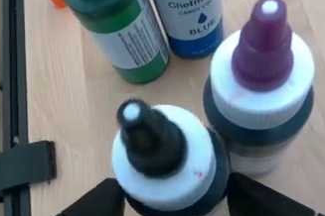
Using the gripper's own axes, the move from the fingertips to the purple-tipped bottle @ (262, 99) is 2 centimeters right, 3 centimeters up and 1 centimeter back.
